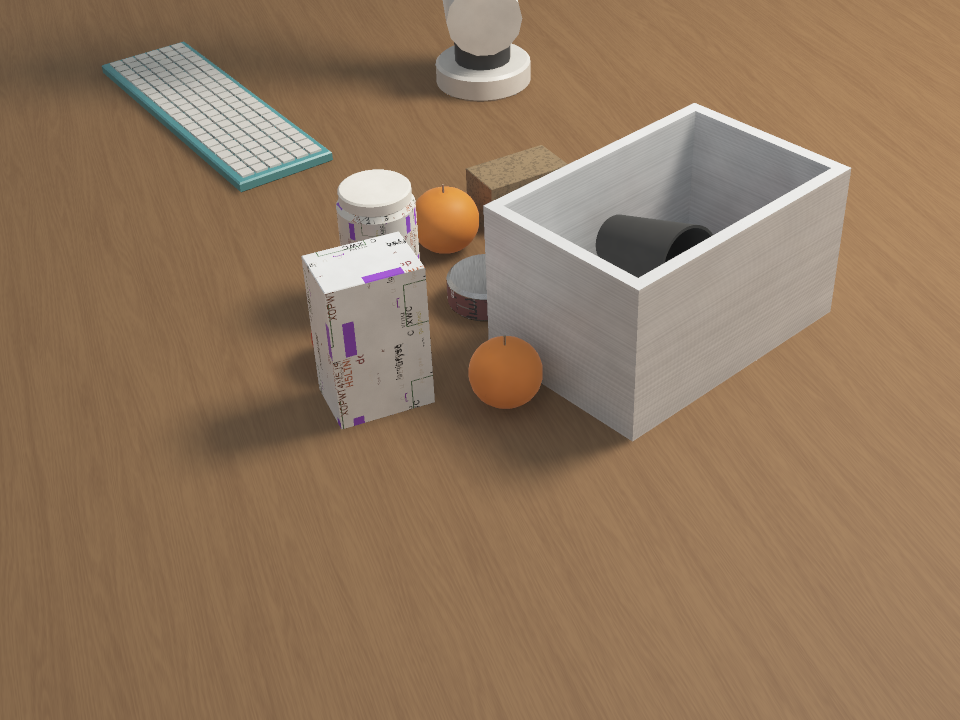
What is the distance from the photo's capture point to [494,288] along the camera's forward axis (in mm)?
1329

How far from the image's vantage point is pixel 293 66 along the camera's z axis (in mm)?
1944

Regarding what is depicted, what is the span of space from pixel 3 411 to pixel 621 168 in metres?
0.661

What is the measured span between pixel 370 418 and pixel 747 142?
477mm

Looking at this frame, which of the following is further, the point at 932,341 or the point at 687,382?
the point at 932,341

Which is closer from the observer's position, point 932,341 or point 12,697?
point 12,697

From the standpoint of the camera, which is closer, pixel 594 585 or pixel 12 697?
pixel 12 697

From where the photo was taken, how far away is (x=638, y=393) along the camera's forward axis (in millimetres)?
1233

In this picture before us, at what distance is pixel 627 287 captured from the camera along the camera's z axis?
117.0 cm

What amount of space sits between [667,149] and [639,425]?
32.6 centimetres

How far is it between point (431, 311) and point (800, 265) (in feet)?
1.264

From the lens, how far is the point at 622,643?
1069 mm

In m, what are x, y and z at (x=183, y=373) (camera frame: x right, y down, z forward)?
(-0.300, 0.014, 1.371)

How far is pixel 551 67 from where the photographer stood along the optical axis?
1.911m

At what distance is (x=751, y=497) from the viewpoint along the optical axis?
119.7 centimetres

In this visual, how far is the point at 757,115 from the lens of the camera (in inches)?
69.79

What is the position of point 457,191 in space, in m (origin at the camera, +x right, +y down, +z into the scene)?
(-0.025, -0.187, 1.506)
